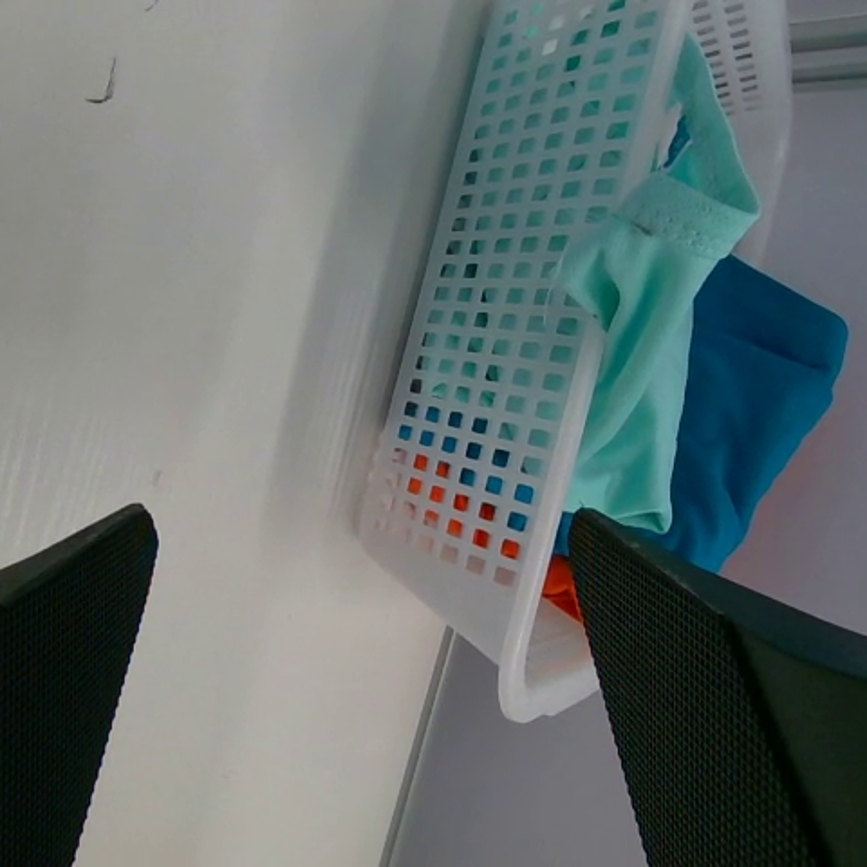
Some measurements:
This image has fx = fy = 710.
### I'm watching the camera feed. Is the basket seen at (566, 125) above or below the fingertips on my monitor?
Above.

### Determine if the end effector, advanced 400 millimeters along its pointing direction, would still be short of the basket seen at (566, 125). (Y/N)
N.

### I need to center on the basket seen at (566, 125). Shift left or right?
Right.

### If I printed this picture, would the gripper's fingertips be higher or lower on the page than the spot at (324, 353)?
Lower.

